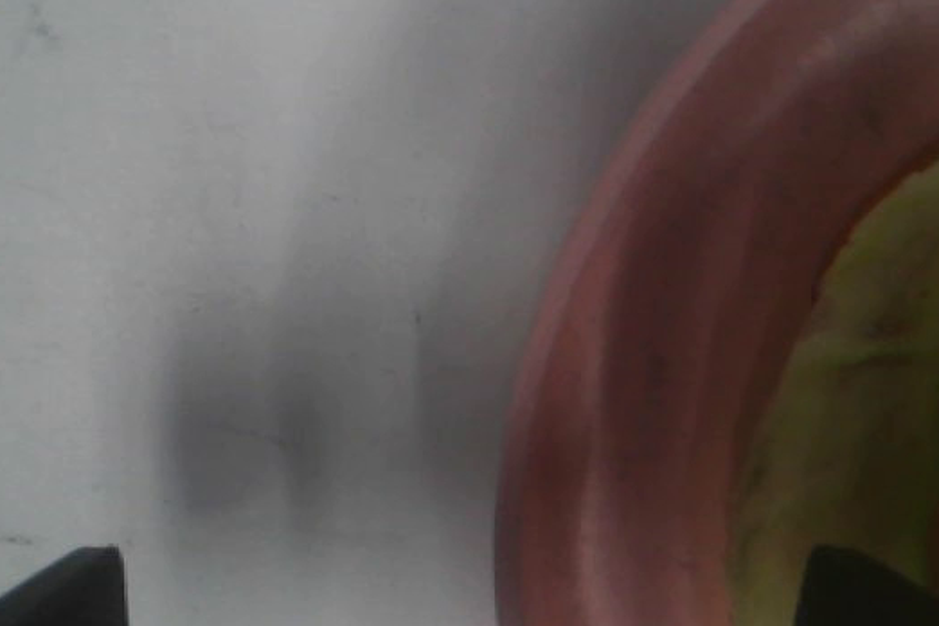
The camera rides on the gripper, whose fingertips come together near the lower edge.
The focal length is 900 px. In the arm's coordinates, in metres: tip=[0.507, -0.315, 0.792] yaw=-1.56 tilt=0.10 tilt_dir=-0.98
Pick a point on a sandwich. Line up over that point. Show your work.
Sandwich: pixel (916, 414)
Where the gripper would land: (442, 490)
Offset right in the picture: about 0.064 m
Offset up in the picture: about 0.024 m
Picture right, in the arm's axes = (cos(yaw), sin(yaw)) = (cos(-1.56), sin(-1.56)) = (0.011, -1.000)
Picture up, in the arm's axes = (-sin(yaw), cos(yaw)) = (1.000, 0.011)
Move = offset right * picture right + offset up * picture up = 0.064 * (0.011, -1.000) + 0.024 * (1.000, 0.011) = (0.025, -0.064) m
New position = tip + move = (0.507, -0.315) + (0.025, -0.064) = (0.532, -0.379) m
Distance to move = sqrt(0.025^2 + (-0.064)^2) = 0.069 m
Already lined up (within 0.02 m)? 0.069 >= 0.02, so no
